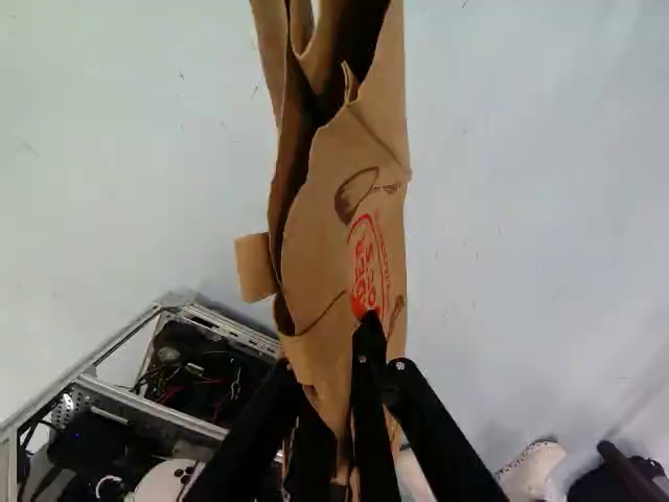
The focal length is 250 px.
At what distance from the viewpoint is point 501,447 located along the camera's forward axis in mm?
891

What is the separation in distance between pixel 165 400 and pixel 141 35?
2.514 feet

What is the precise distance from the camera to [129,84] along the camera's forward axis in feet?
1.614

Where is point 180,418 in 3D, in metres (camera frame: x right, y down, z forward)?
(-0.261, 0.250, 0.389)

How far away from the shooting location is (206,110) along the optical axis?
1.685 ft

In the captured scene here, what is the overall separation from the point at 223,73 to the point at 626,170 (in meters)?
0.917

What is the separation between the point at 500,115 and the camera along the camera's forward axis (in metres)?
0.519

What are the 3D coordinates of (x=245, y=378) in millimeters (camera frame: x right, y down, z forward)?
(-236, 275, 585)

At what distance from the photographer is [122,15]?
448 millimetres

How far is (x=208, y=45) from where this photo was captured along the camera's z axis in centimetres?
47.2

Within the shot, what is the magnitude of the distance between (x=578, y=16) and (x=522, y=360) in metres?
0.838

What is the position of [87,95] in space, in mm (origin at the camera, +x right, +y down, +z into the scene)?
(-540, -348, 496)

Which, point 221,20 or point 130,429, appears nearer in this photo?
point 130,429

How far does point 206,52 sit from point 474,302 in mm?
840

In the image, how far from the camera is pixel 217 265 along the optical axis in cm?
63.9

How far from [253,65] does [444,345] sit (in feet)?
2.724

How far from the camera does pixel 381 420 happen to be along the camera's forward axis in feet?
0.326

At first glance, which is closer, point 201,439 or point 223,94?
point 201,439

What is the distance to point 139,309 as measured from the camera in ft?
2.207

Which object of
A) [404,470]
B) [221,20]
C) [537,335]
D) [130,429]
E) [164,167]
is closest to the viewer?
[130,429]

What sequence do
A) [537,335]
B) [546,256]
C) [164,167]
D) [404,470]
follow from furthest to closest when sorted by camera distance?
1. [404,470]
2. [537,335]
3. [546,256]
4. [164,167]

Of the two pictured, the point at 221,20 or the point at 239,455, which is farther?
the point at 221,20

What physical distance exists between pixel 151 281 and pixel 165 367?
9.17 inches
